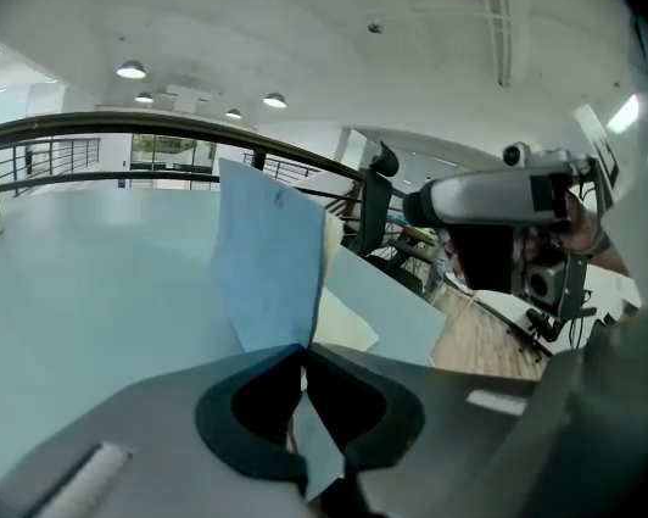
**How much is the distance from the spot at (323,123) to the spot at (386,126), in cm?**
About 164.5 centimetres.

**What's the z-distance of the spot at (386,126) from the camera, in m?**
2.979 metres, roughly.

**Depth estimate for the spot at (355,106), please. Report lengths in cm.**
The spot at (355,106) sits about 322.0 centimetres away.

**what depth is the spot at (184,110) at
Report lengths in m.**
That's 3.508 metres.

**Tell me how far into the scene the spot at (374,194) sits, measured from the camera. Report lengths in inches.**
40.6 inches, roughly.

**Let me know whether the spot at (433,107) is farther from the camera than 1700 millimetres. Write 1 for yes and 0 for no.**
1

